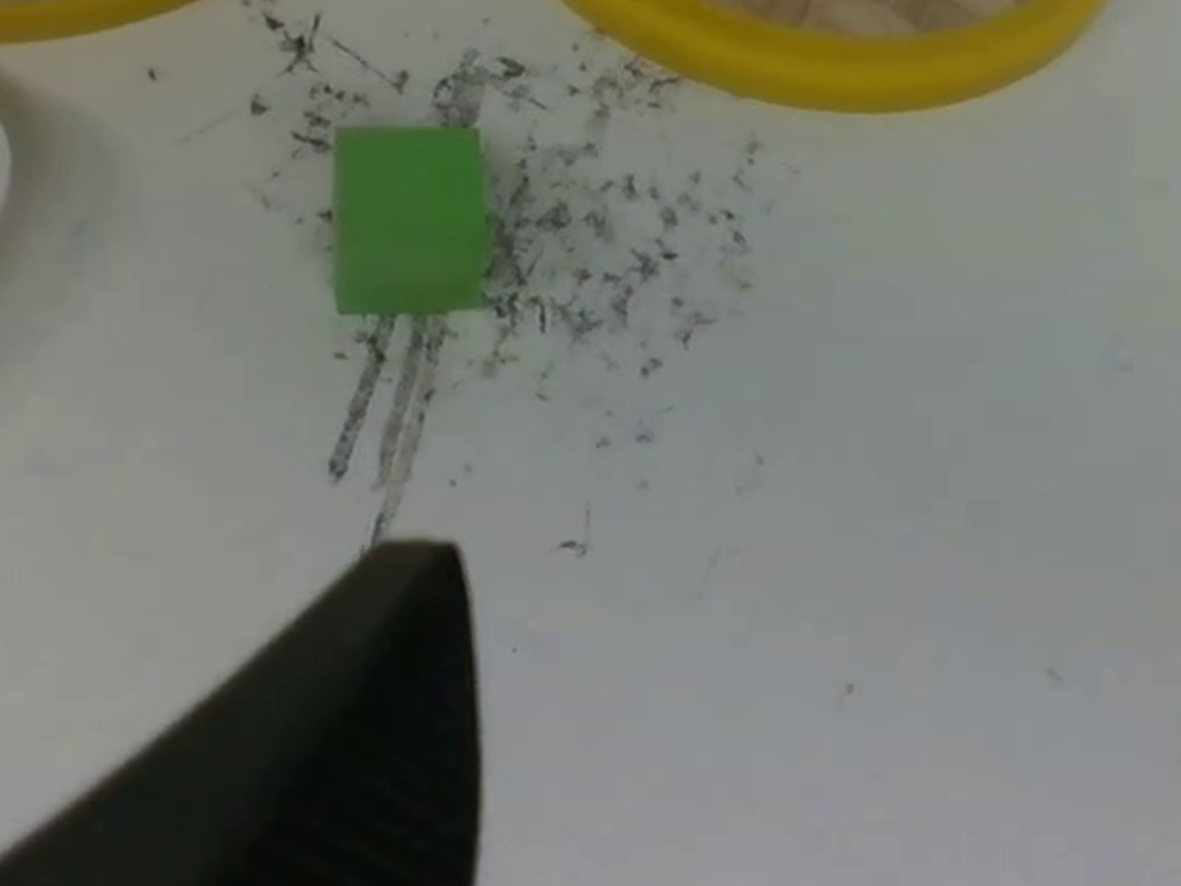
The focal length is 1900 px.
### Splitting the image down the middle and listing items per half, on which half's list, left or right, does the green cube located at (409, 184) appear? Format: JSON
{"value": "left"}

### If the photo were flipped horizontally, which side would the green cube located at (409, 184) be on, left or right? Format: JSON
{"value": "right"}

